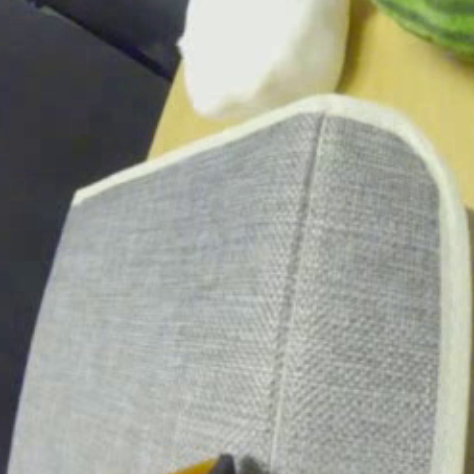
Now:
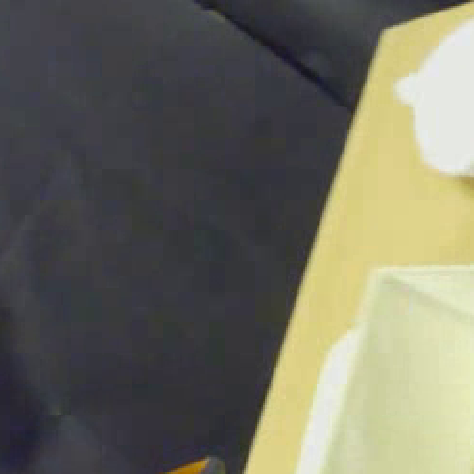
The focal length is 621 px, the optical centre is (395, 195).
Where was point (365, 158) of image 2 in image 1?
[168, 127]
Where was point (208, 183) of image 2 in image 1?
[52, 180]
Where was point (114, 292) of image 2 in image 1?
out of view
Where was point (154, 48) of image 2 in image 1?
out of view
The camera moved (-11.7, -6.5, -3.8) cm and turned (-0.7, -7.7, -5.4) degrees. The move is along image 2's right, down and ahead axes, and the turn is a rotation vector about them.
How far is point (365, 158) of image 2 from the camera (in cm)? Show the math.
Match in image 1: (168, 127)
Lens distortion: too large to triangulate
Depth ~ 71.3 cm
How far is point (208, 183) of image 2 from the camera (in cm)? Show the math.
Match in image 1: (52, 180)
Lens distortion: too large to triangulate
Depth ~ 101.7 cm
